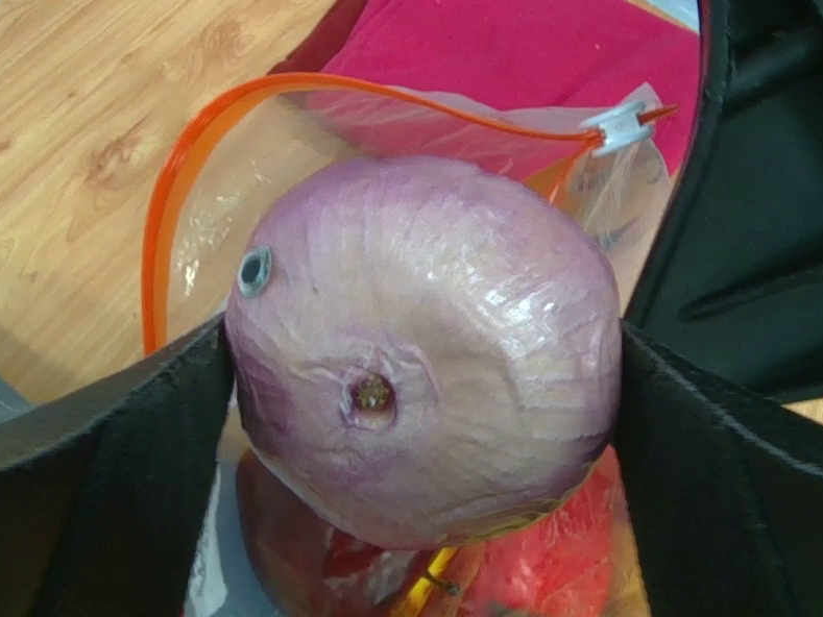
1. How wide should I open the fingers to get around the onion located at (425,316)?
7.2 centimetres
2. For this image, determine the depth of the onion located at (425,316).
11.3 centimetres
